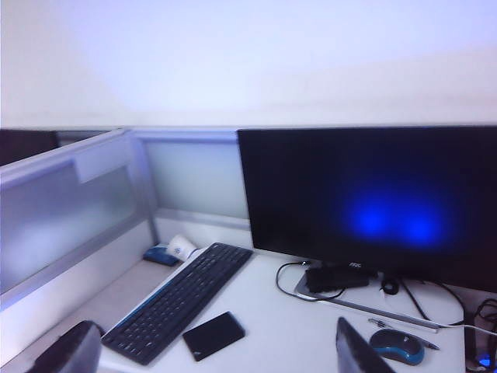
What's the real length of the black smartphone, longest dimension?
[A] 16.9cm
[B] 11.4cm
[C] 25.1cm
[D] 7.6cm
[B] 11.4cm
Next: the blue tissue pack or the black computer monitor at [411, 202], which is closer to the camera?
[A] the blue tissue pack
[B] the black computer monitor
[B] the black computer monitor
